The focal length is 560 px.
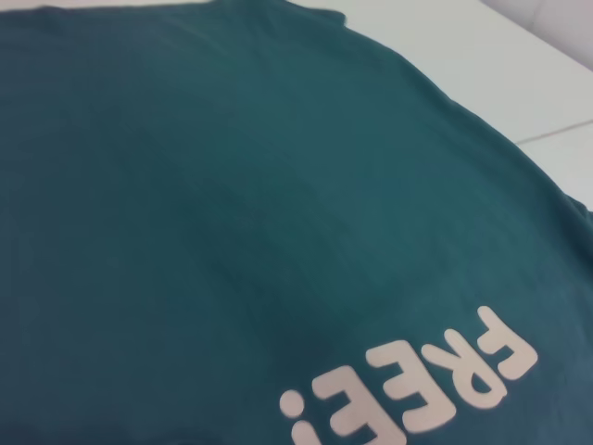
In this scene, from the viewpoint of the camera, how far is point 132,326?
316 mm

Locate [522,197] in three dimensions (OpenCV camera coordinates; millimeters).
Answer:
(199, -24, 489)

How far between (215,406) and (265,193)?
0.179 m

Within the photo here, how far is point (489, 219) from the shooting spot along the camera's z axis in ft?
1.505

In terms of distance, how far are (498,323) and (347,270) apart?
4.10 inches

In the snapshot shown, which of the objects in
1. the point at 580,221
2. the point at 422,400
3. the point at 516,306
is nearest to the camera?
the point at 422,400

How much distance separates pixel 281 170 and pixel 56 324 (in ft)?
0.689

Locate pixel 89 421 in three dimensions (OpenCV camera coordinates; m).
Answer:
(-0.096, 0.093, 0.272)

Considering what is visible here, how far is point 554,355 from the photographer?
36.5 cm

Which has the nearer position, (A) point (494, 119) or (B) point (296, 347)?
(B) point (296, 347)

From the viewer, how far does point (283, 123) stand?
50.0 cm

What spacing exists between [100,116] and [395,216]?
0.245 m

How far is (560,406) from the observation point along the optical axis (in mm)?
337

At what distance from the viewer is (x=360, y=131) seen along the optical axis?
1.703ft

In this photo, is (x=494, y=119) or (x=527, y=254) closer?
(x=527, y=254)

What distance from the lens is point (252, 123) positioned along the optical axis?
0.490 metres

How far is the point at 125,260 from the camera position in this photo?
1.147 feet

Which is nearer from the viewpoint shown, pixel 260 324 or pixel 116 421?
pixel 116 421

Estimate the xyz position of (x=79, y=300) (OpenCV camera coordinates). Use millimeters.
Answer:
(-119, 42, 321)

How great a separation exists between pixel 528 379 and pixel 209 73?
37.4 centimetres

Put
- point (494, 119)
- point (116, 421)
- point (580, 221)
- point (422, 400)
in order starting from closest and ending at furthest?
point (116, 421), point (422, 400), point (580, 221), point (494, 119)

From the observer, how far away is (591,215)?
47.6 centimetres

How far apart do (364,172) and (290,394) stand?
0.223 metres
